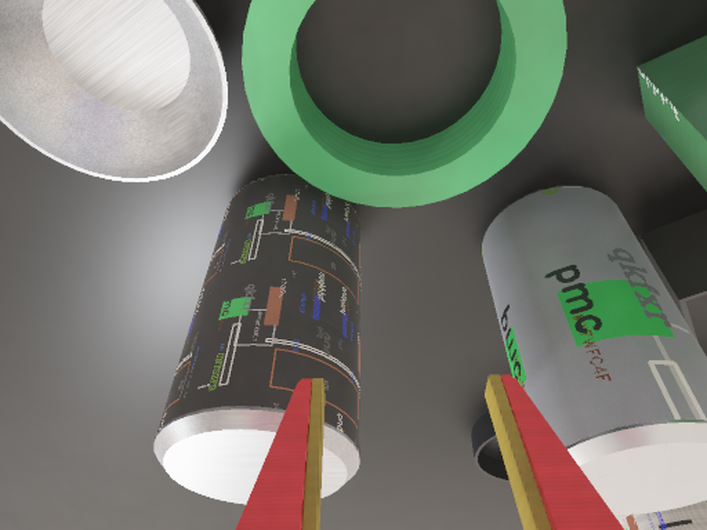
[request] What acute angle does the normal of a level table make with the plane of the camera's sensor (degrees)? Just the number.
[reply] 45
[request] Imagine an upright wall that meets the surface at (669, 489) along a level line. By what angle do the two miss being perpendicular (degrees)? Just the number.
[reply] 0
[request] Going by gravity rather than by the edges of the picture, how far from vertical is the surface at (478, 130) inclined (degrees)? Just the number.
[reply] 1
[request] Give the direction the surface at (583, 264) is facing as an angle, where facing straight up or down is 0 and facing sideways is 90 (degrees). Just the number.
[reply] 90
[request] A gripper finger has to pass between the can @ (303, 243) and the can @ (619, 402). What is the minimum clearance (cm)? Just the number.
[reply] 6
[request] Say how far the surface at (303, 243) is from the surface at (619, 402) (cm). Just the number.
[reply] 12
